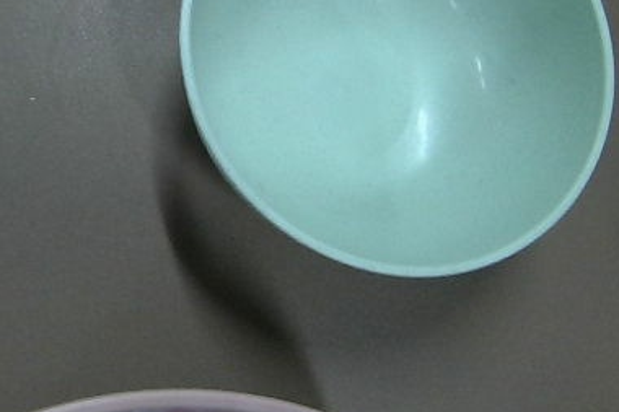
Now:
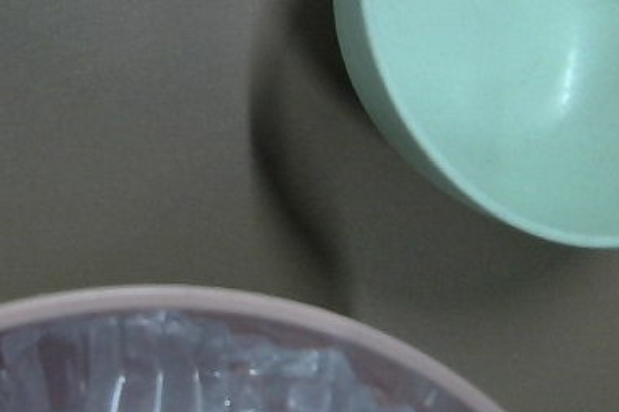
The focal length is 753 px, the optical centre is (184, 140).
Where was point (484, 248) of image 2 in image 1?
[410, 283]
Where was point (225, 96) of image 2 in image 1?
[141, 217]
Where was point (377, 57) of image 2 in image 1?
[227, 168]
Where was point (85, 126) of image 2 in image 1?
[26, 277]
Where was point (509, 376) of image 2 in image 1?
[467, 394]
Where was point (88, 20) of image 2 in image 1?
[7, 187]
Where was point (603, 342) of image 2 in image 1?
[548, 338]
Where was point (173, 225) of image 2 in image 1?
[124, 341]
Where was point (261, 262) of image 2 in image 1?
[210, 353]
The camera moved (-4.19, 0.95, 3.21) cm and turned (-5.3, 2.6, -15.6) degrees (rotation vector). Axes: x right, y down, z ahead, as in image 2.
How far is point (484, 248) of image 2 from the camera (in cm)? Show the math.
Match in image 1: (410, 283)
Lens distortion: small
Without the rotation = (410, 283) rotated by (5.3, -2.6, 15.6) degrees = (334, 261)
Disparity in x = 334 - 484 = -150 px
Pixels from centre = 334 - 184 = 150 px
Depth = (focal length * move right - pixels from centre * move ahead) / disparity = (753 * (-4.19) - 150 * 3.21) / (-150) = (-3155.07 - 481.5) / (-150) = -3636.57 / (-150) = 24.2 cm
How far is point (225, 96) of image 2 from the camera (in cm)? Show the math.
Match in image 1: (141, 217)
Lens distortion: small
Without the rotation = (141, 217) rotated by (5.3, -2.6, 15.6) degrees = (98, 129)
Disparity in x = 98 - 225 = -127 px
Pixels from centre = 98 - 184 = -86 px
Depth = (focal length * move right - pixels from centre * move ahead) / disparity = (753 * (-4.19) - (-86) * 3.21) / (-127) = (-3155.07 - (-276.06)) / (-127) = -2879.01 / (-127) = 22.7 cm
